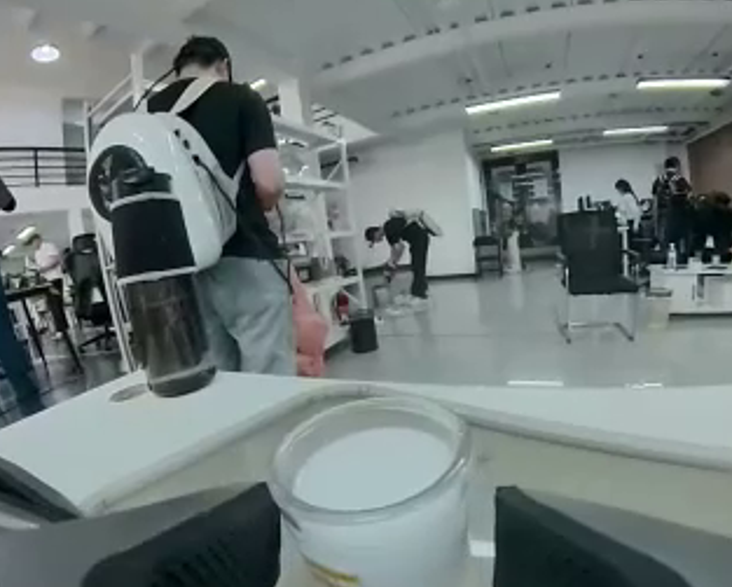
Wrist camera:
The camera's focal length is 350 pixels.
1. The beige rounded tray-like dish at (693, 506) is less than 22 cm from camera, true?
Yep
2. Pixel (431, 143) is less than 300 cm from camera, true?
Nope
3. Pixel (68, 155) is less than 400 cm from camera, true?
Nope
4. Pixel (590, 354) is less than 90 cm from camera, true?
Nope
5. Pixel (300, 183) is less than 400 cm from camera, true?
Yep
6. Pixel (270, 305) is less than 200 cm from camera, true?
Yep
